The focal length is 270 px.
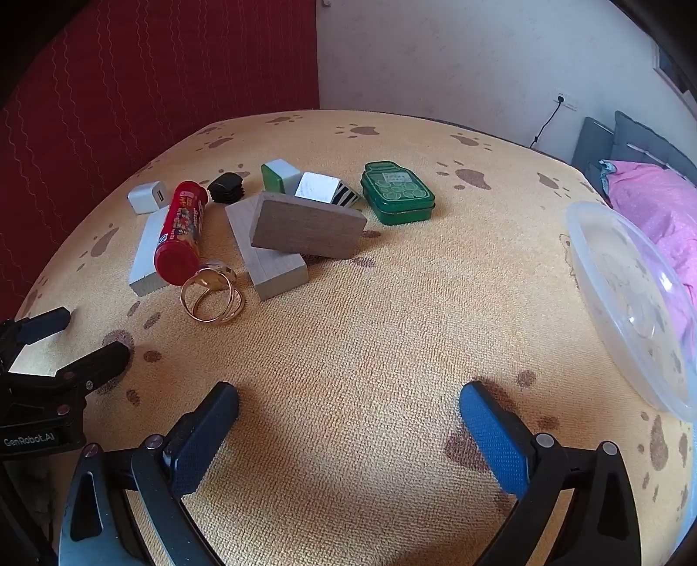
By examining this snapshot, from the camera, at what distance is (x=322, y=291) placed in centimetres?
14.5

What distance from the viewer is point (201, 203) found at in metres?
0.17

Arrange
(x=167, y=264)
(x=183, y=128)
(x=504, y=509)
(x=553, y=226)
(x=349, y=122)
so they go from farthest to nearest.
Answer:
(x=183, y=128) > (x=349, y=122) > (x=553, y=226) > (x=167, y=264) > (x=504, y=509)

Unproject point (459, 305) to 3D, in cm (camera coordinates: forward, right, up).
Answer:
(13.9, 6.0, 0.1)

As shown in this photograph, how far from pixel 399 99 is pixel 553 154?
3.147 ft

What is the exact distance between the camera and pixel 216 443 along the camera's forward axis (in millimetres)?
82

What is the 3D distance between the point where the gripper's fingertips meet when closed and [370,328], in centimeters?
2.8

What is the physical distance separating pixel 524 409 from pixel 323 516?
4.04 inches

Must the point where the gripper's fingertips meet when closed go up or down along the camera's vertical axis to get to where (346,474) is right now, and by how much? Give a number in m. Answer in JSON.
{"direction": "down", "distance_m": 0.030}

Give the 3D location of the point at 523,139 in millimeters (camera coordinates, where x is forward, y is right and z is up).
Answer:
(1067, 988, 957)

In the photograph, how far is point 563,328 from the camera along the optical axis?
129 mm

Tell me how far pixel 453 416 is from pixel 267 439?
0.08m

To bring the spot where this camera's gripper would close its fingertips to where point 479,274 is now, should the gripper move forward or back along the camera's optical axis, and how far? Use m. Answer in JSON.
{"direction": "forward", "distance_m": 0.023}

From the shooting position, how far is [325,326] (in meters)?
0.13

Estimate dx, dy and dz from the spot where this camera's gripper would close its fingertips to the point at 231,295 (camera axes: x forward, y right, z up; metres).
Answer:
(0.008, -0.066, 0.043)

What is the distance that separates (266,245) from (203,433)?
98 millimetres

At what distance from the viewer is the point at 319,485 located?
0.09 metres

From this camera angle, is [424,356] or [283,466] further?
[424,356]

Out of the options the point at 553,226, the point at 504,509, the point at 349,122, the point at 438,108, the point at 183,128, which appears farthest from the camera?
the point at 438,108

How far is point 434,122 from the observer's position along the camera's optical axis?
356 mm

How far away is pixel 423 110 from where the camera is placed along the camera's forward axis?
3.781 feet

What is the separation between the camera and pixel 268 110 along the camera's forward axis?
735mm

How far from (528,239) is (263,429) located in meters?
0.22

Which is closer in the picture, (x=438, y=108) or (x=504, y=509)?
(x=504, y=509)

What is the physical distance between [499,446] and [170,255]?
0.18 meters

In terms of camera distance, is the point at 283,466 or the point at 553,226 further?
the point at 553,226

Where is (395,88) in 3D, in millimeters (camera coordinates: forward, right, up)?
(1083, 247, 1187)
